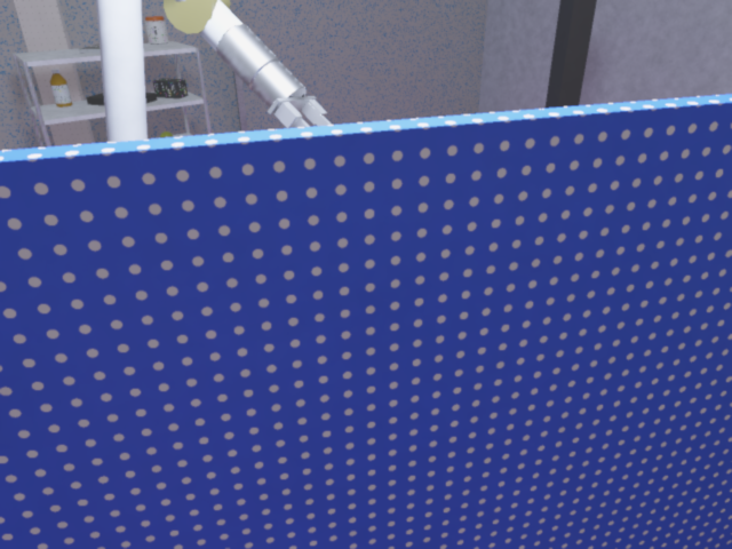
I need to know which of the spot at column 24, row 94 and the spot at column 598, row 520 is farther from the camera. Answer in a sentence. In terms of distance to the camera, between the spot at column 24, row 94 and the spot at column 598, row 520 the larger belongs to the spot at column 24, row 94.
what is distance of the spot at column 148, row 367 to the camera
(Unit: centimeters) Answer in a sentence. The depth of the spot at column 148, row 367 is 33.0 centimeters.
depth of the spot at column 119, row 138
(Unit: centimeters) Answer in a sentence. The spot at column 119, row 138 has a depth from the camera of 77.5 centimeters.
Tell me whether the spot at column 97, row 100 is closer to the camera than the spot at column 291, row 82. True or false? false
